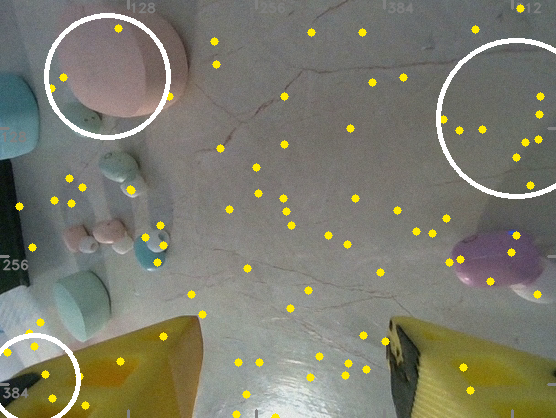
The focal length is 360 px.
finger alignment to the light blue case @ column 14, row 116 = Left by 17.0 centimetres, up by 2.2 centimetres.
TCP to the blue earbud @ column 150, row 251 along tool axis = 9.7 centimetres.
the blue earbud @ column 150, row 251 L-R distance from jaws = Left by 7.8 centimetres.
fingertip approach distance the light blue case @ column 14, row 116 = 15.0 centimetres.
